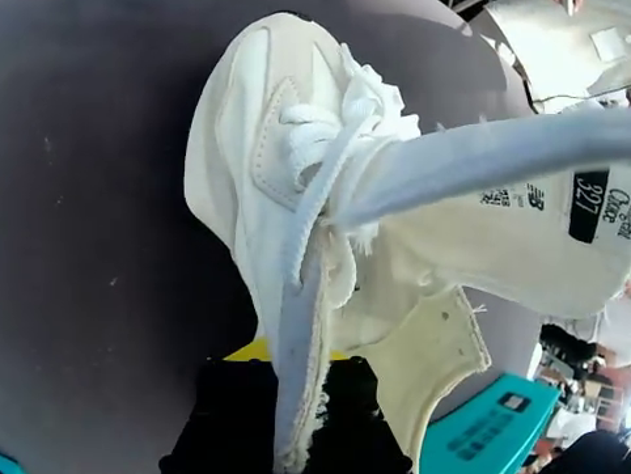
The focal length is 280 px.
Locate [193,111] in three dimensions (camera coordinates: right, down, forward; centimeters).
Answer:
(-8.0, -8.3, 15.8)

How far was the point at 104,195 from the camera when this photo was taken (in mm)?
134

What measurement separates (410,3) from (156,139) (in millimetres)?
364

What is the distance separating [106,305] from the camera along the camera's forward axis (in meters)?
0.14

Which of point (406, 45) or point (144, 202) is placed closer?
point (144, 202)

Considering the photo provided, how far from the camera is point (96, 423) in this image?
0.411 feet

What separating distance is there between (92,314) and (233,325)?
0.10m

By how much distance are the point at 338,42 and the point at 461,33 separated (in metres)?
0.29

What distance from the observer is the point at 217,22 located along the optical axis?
0.16 m

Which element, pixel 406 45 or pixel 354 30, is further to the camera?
pixel 406 45

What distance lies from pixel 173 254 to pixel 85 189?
0.07 m

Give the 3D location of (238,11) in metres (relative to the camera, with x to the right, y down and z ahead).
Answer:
(-0.058, -0.185, 0.164)

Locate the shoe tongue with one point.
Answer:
(498, 181)

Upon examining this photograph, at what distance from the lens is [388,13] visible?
238mm

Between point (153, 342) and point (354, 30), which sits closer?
point (153, 342)

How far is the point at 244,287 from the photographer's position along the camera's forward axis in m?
0.18

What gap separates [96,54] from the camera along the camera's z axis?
0.12m

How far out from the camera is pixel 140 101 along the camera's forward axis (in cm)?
14.0
